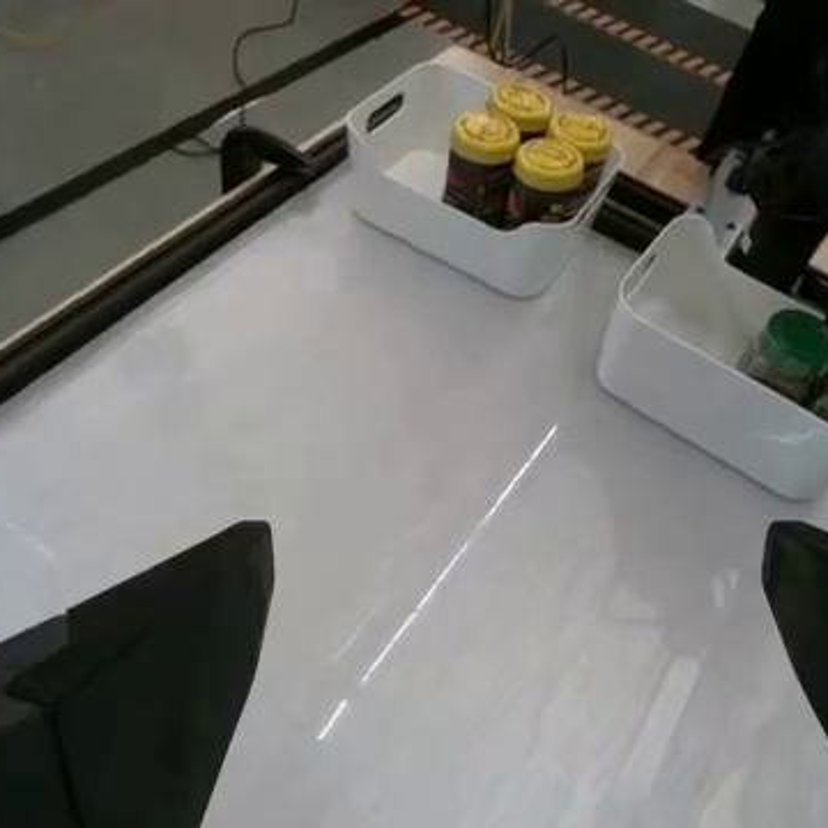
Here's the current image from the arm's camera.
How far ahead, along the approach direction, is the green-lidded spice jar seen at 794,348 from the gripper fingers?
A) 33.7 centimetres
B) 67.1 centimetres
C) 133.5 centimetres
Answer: A) 33.7 centimetres
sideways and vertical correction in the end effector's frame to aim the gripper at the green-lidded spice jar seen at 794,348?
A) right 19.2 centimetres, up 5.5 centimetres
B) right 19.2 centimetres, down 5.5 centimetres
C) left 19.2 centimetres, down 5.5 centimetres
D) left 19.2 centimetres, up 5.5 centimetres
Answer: B) right 19.2 centimetres, down 5.5 centimetres
